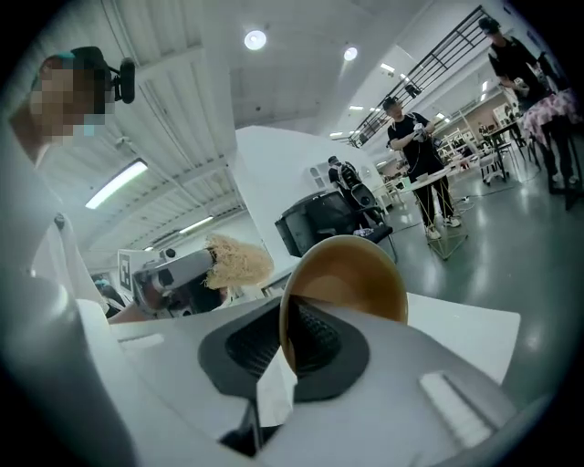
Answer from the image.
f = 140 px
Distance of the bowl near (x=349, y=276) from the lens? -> 5 inches
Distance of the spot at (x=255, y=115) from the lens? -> 185 inches
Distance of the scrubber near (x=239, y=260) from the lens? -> 6 inches
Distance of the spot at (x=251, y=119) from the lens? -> 188 inches
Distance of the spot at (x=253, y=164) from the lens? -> 112 inches
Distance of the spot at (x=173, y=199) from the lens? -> 115 inches
